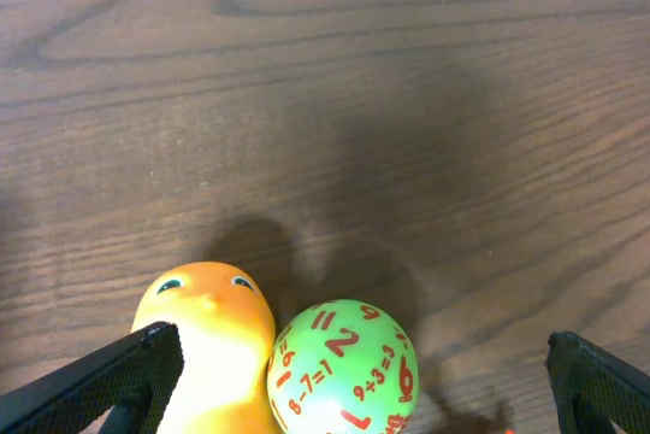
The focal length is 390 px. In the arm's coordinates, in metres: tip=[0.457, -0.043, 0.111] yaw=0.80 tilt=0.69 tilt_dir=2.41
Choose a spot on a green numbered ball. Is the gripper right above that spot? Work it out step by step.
Green numbered ball: at (342, 362)
Going straight down, the gripper lands at: (365, 344)
Offset right in the picture ≈ -0.009 m
Offset up in the picture ≈ -0.007 m
Picture right, in the arm's axes = (cos(yaw), sin(yaw)) = (cos(0.80), sin(0.80)) = (0.697, 0.717)
Picture up, in the arm's axes = (-sin(yaw), cos(yaw)) = (-0.717, 0.697)
Move = offset right × picture right + offset up × picture up = -0.009 × (0.697, 0.717) + (-0.007) × (-0.717, 0.697) = (-0.001, -0.011) m
Target = tip + move = (0.457, -0.043) + (-0.001, -0.011) = (0.456, -0.054) m
Length of the move = √((-0.001)² + (-0.011)²) = 0.011 m
Lined up (within 0.02 m)? 0.011 < 0.02, so yes
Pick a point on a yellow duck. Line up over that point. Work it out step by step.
Yellow duck: at (205, 297)
Going straight down, the gripper lands at: (365, 344)
Offset right in the picture ≈ -0.064 m
Offset up in the picture ≈ 0.017 m
Picture right, in the arm's axes = (cos(yaw), sin(yaw)) = (cos(0.80), sin(0.80)) = (0.697, 0.717)
Picture up, in the arm's axes = (-sin(yaw), cos(yaw)) = (-0.717, 0.697)
Move = offset right × picture right + offset up × picture up = -0.064 × (0.697, 0.717) + 0.017 × (-0.717, 0.697) = (-0.057, -0.034) m
Target = tip + move = (0.457, -0.043) + (-0.057, -0.034) = (0.400, -0.077) m
Length of the move = √((-0.057)² + (-0.034)²) = 0.066 m
Lined up already (within 0.02 m)? 0.066 ≥ 0.02, so no
